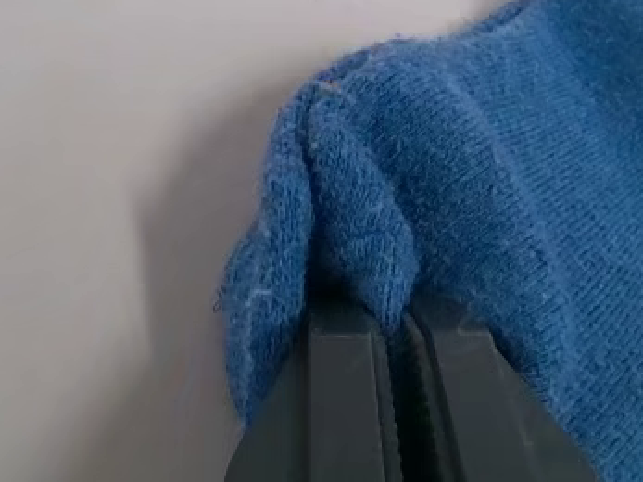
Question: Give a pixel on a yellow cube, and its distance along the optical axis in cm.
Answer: not found

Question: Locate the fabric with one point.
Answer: (608, 182)

